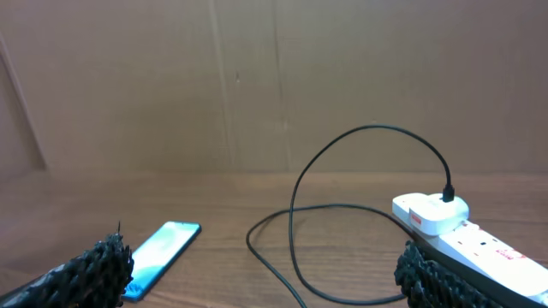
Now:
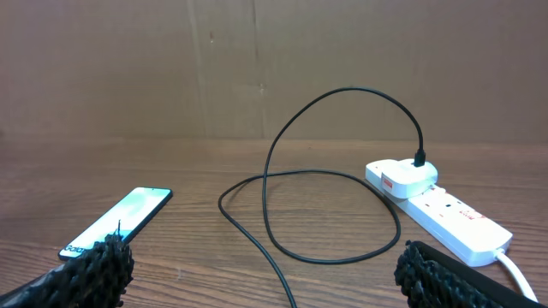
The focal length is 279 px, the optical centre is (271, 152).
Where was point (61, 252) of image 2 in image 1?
hidden
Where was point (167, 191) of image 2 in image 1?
[196, 226]
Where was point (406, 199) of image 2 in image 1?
[436, 236]
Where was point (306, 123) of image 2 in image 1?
[330, 156]
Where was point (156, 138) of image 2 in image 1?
[185, 172]
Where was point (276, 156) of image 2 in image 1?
[302, 190]
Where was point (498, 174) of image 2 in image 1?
[538, 209]
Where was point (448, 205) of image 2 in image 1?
[483, 243]
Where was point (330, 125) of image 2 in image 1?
[354, 158]
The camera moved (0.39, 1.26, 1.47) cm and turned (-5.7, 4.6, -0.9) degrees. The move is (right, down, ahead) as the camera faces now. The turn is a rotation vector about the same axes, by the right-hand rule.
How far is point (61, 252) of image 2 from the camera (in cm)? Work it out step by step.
Same point in image 1: hidden, so can't triangulate
Estimated depth ≈ 35.2 cm
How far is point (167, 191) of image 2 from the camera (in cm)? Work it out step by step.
Same point in image 1: (196, 226)
Lens distortion: small
With the camera's turn undone = (196, 226) rotated by (5.7, -4.6, 0.9) degrees = (172, 197)
Shift in y = 197 − 191 = 6 px, too small to triangulate
Estimated depth ≈ 46.0 cm
